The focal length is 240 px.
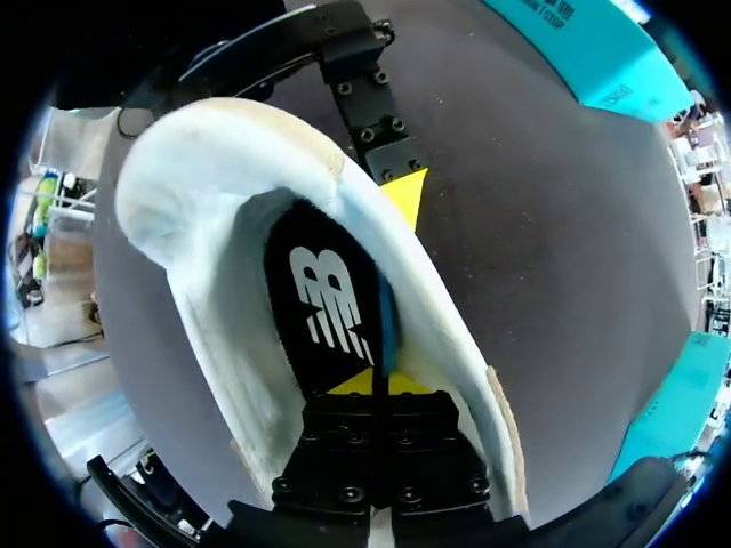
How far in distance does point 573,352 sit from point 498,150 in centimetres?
16.7

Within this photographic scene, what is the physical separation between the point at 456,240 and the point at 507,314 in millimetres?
60

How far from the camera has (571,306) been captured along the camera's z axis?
0.142 meters

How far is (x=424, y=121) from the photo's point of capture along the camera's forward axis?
13.7cm

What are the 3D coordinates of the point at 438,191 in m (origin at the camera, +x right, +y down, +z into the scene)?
(0.035, -0.056, 0.140)

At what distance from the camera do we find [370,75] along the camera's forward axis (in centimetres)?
6.3

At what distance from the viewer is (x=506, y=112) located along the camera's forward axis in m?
0.135

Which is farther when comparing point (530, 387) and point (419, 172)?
point (530, 387)

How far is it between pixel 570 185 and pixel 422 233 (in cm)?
13.6

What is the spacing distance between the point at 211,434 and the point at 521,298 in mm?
286

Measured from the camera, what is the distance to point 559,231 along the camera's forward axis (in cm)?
13.9

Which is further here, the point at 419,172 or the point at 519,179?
the point at 519,179

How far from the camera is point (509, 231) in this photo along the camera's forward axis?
14.0 cm

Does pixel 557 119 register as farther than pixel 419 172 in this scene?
Yes

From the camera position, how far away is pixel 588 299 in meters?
0.141

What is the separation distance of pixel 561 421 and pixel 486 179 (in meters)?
0.218

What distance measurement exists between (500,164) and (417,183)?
0.098 metres

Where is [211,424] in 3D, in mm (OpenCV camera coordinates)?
(-154, 130, 148)

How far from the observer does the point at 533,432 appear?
0.477ft

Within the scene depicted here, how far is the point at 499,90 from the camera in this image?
134mm

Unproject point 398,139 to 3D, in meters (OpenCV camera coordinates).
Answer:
(0.006, -0.050, 0.074)
